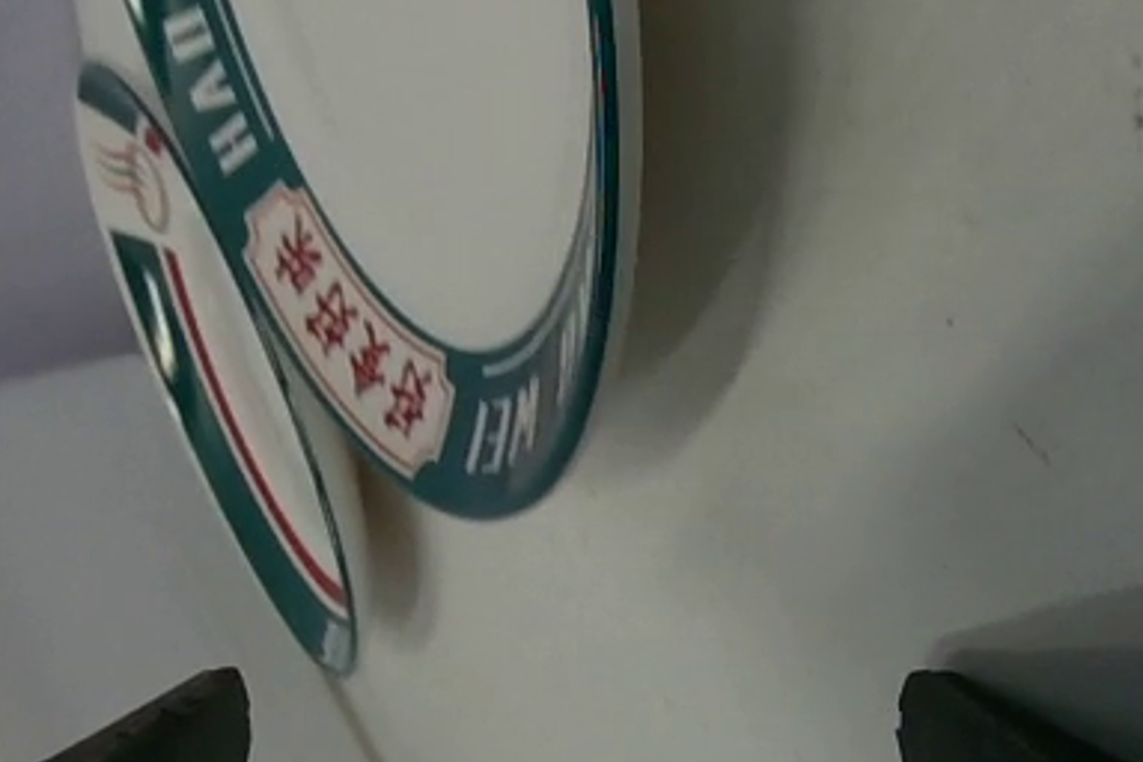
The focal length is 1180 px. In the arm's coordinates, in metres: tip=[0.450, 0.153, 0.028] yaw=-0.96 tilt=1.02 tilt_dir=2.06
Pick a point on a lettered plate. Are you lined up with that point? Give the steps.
Lettered plate: at (382, 1)
Where the gripper would land if it went straight down: (811, 595)
Gap right in the image ~ -0.119 m
Gap up in the image ~ 0.049 m
Image right, in the arm's axes = (cos(yaw), sin(yaw)) = (cos(-0.96), sin(-0.96)) = (0.574, -0.819)
Image up, in the arm's axes = (-sin(yaw), cos(yaw)) = (0.819, 0.574)
Move = gap right * image right + gap up * image up = -0.119 * (0.574, -0.819) + 0.049 * (0.819, 0.574) = (-0.028, 0.126) m
New position = tip + move = (0.450, 0.153) + (-0.028, 0.126) = (0.422, 0.279) m
Length of the move = sqrt((-0.028)**2 + 0.126**2) = 0.129 m
Lined up (within 0.02 m)? 0.129 >= 0.02, so no
